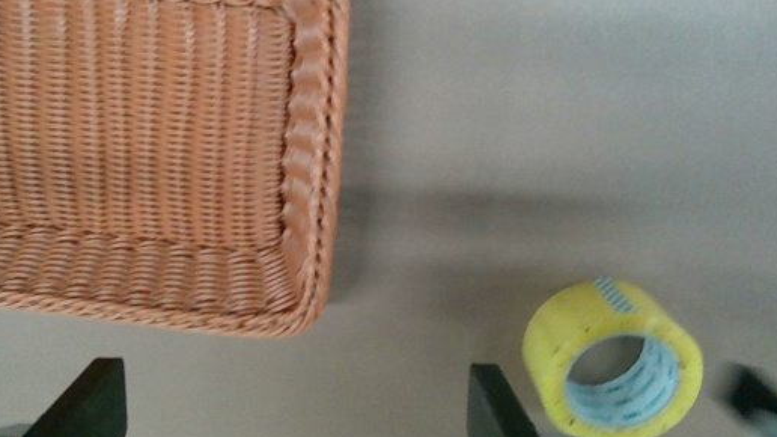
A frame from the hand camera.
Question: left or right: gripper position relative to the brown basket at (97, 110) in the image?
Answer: Right

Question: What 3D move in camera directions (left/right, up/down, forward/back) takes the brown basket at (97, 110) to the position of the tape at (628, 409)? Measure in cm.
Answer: Right 38.5 centimetres; down 21.9 centimetres; forward 2.5 centimetres

